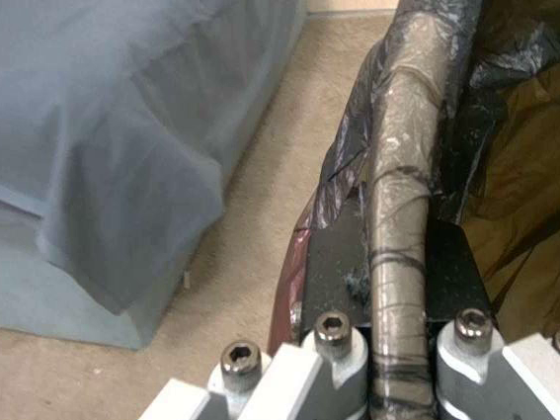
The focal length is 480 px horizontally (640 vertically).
Query: Tell me if the point at [121, 178] is nearer to the camera than 780 mm. (yes/no)
Result: Yes.
Query: Tell me if the point at [193, 275] is nearer to the camera than 310 mm. (yes/no)
Result: No.
Query: Tell me if the point at [275, 180] is nearer to the camera than 1900 mm. (yes/no)
Result: Yes.
Query: Tell me if the point at [67, 204] is nearer to the camera than 700 mm. (yes/no)
Result: Yes.
